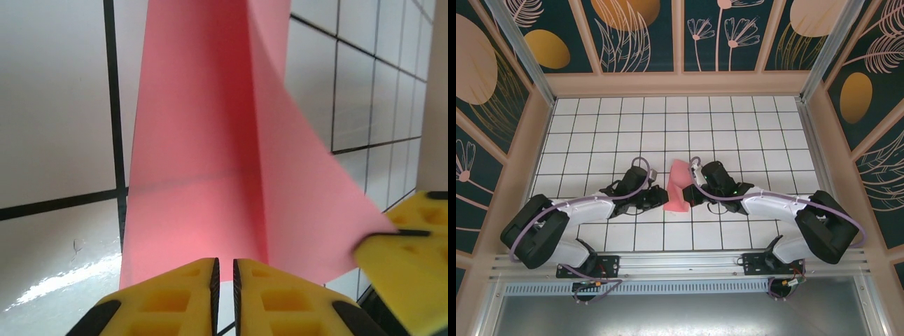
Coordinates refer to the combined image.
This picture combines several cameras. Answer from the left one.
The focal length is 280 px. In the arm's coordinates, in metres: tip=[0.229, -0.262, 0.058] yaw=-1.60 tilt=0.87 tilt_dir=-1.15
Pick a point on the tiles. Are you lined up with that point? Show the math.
Tiles: pixel (161, 234)
Where the gripper would land if it went straight down: (149, 235)
Error right in the image ≈ 0.006 m
Error up in the image ≈ -0.002 m
Image right, in the arm's axes = (cos(yaw), sin(yaw)) = (cos(-1.60), sin(-1.60)) = (-0.029, -1.000)
Image up, in the arm's axes = (-sin(yaw), cos(yaw)) = (1.000, -0.029)
Move = error right × image right + error up × image up = 0.006 × (-0.029, -1.000) + (-0.002) × (1.000, -0.029) = (-0.002, -0.006) m
New position = tip + move = (0.229, -0.262) + (-0.002, -0.006) = (0.227, -0.268) m
Distance to move = √((-0.002)² + (-0.006)²) = 0.006 m
Lined up (within 0.02 m)? 0.006 < 0.02, so yes
